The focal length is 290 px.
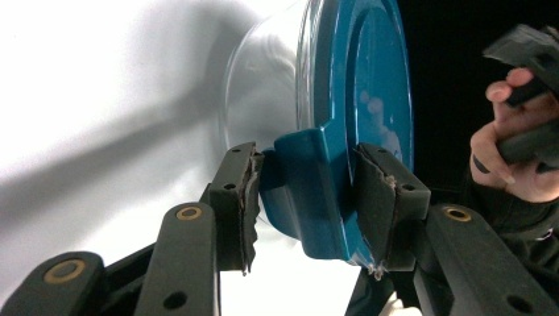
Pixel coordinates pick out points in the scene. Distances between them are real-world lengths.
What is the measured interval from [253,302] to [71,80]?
13.4 centimetres

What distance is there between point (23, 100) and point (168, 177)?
0.185ft

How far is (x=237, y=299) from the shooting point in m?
0.147

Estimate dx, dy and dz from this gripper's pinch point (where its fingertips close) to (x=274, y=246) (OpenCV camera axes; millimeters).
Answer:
(-13, 47, 62)

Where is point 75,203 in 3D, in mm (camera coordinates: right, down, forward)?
(-72, 16, 100)

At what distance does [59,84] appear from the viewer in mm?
102

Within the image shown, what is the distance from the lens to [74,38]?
10.9 cm

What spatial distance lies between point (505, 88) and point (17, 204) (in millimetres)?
333

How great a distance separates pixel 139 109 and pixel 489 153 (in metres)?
0.319

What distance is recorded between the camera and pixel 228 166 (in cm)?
8.8

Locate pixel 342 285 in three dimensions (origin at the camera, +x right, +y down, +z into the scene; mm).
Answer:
(50, 101, 228)

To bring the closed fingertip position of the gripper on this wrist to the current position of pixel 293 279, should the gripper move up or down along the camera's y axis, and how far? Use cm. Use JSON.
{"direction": "down", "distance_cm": 7.1}

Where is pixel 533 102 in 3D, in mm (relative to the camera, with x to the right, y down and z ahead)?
(231, -51, 259)

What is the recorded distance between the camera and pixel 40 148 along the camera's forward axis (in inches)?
3.75

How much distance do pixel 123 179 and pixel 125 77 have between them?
0.145 feet

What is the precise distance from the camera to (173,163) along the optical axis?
0.132m

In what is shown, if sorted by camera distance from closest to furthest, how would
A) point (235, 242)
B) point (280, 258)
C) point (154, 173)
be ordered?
1. point (235, 242)
2. point (154, 173)
3. point (280, 258)

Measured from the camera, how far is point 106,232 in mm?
106

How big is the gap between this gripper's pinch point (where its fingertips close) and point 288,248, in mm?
87

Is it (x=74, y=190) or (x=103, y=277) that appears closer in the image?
(x=103, y=277)

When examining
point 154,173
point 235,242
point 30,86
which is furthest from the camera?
point 154,173

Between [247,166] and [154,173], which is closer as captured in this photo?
[247,166]

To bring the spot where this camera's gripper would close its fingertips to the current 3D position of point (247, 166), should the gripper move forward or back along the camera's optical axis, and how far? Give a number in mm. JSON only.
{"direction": "back", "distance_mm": 26}

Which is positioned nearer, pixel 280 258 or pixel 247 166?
pixel 247 166

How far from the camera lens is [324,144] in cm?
8.8

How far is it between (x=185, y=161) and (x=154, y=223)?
32 millimetres

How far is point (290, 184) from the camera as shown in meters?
0.099
